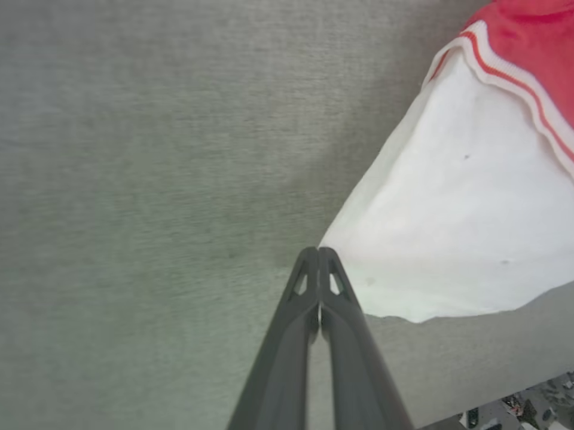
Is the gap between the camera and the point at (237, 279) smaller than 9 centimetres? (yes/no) no
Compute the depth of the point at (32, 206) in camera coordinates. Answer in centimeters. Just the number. 12.5
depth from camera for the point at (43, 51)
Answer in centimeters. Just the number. 11.6
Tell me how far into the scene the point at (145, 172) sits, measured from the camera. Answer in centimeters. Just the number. 12.7
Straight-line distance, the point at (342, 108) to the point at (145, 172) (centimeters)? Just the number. 9.0
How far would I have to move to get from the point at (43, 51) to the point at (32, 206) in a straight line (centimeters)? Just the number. 6.1
